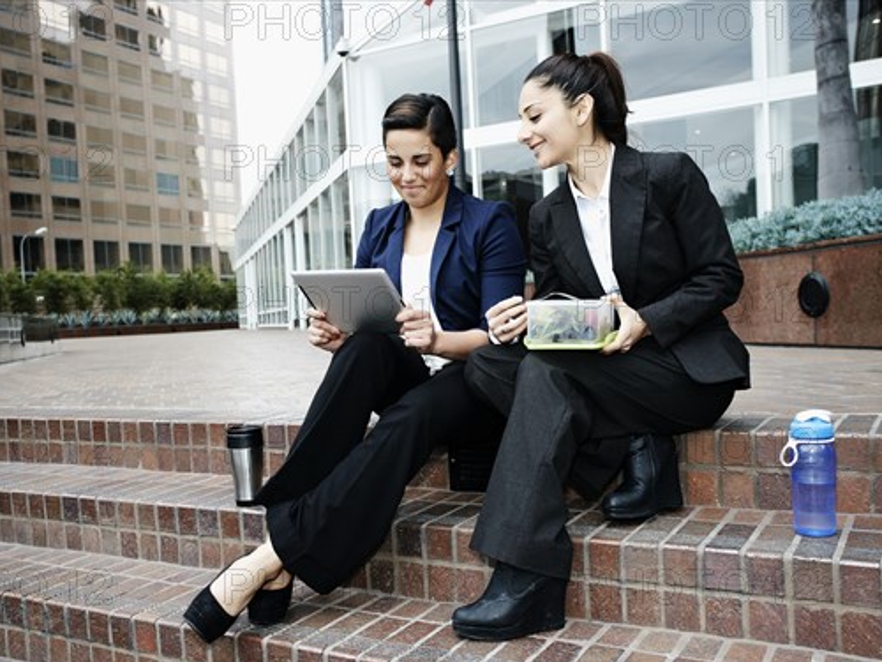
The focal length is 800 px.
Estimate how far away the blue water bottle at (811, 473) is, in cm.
192.6
